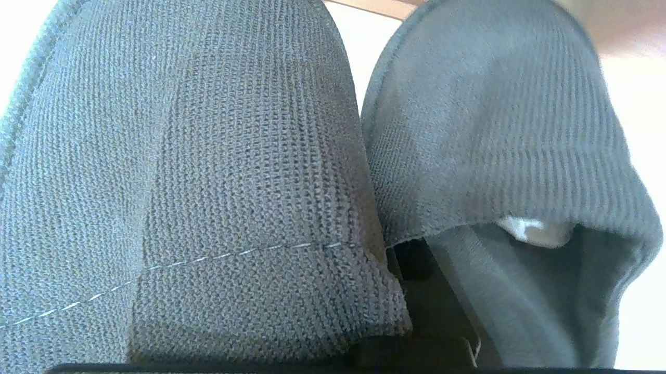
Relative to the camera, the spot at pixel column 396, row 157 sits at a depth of 10.9 cm.
